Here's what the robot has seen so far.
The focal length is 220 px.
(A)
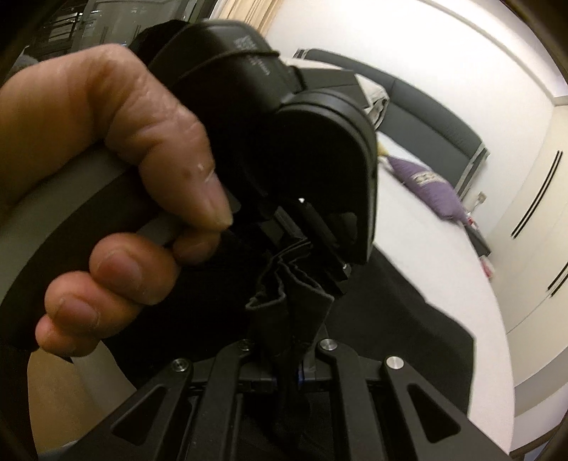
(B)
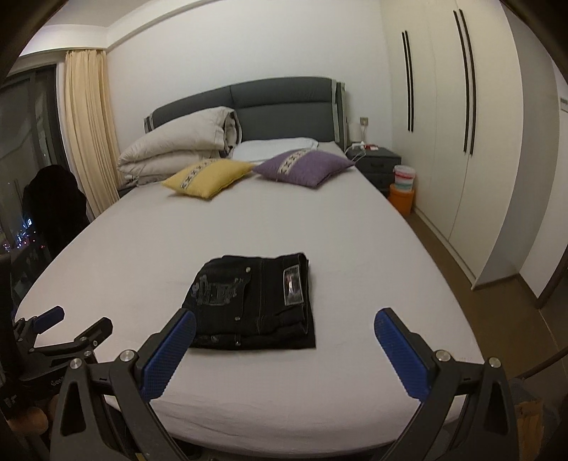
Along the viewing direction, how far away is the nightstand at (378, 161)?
Along the camera's viewing axis, the nightstand at (378, 161) is 215.9 cm out.
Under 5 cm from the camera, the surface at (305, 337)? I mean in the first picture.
No
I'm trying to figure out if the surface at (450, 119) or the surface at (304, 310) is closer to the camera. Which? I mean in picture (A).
From the camera's viewpoint, the closer of the surface at (450, 119) and the surface at (304, 310) is the surface at (304, 310).
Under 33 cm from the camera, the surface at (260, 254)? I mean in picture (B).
No
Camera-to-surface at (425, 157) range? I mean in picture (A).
The surface at (425, 157) lies at roughly 179.3 cm from the camera.
